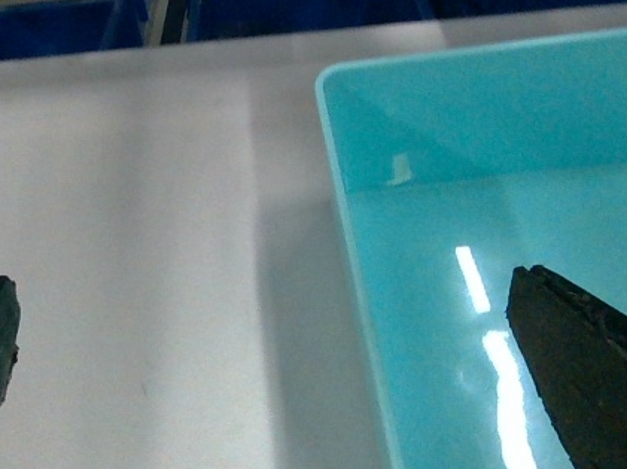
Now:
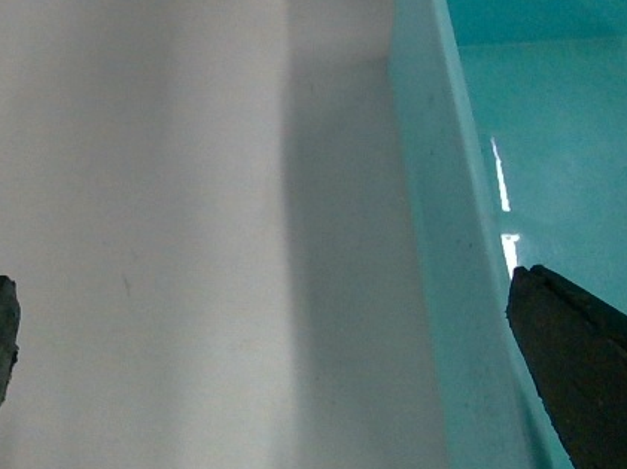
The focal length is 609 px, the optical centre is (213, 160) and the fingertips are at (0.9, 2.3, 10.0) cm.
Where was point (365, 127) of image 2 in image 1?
[320, 254]
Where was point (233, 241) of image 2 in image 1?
[222, 348]
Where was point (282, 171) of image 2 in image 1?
[258, 291]
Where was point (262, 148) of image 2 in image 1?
[242, 273]
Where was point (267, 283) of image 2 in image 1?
[250, 380]
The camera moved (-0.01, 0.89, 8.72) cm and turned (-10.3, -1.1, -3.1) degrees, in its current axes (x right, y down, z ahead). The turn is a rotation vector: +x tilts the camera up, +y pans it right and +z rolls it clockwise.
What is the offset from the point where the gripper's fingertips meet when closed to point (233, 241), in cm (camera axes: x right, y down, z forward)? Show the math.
Same point in image 1: (222, 348)
Lens distortion: small
With the camera's turn undone = (222, 348) rotated by (10.3, 1.1, 3.1) degrees = (226, 234)
Disparity in x = 226 - 233 = -7 px, too small to triangulate
Estimated depth ≈ 24.1 cm
Right of the camera = (x - centre x) * depth / focal length = (233 - 213) * 24.1 / 609 = 0.8 cm
Down from the camera = (y - centre y) * depth / focal length = (241 - 160) * 24.1 / 609 = 3.2 cm
From the fingertips = (right, down, depth) - fingertips = (0.8, 3.2, 24.1) - (0.9, 2.3, 10.0) = (-0.1, 0.9, 14.1) cm
Between the fingers? no
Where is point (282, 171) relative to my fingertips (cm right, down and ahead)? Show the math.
Same point in image 1: (258, 291)
Lens distortion: small, but the shift is too small to rely on once the turn is undone
Estimated depth ≈ 25.4 cm
Right of the camera = (x - centre x) * depth / focal length = (282 - 213) * 25.4 / 609 = 2.9 cm
Down from the camera = (y - centre y) * depth / focal length = (171 - 160) * 25.4 / 609 = 0.5 cm
From the fingertips = (right, down, depth) - fingertips = (2.9, 0.5, 25.4) - (0.9, 2.3, 10.0) = (2.0, -1.8, 15.4) cm
Between the fingers? no
